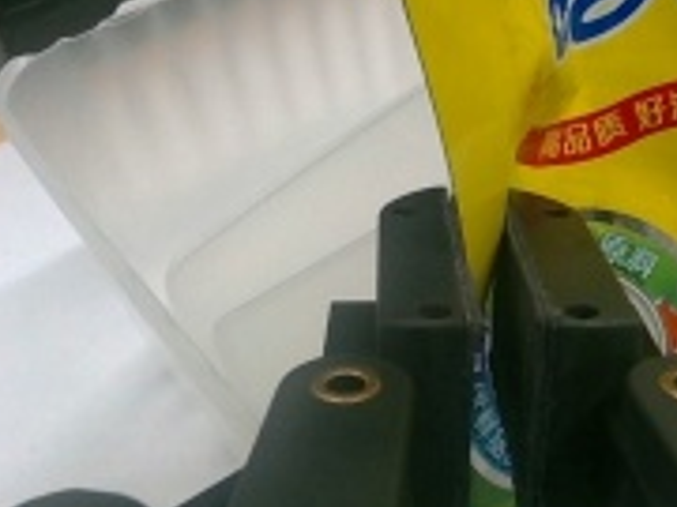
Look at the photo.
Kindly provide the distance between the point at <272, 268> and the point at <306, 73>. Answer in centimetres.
7.0 cm
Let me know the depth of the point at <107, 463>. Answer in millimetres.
229 mm
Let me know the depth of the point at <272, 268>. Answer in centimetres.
22.2 cm
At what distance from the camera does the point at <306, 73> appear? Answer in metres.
0.258 m
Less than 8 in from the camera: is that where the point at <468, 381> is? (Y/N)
Y
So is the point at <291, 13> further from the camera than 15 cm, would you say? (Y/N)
Y
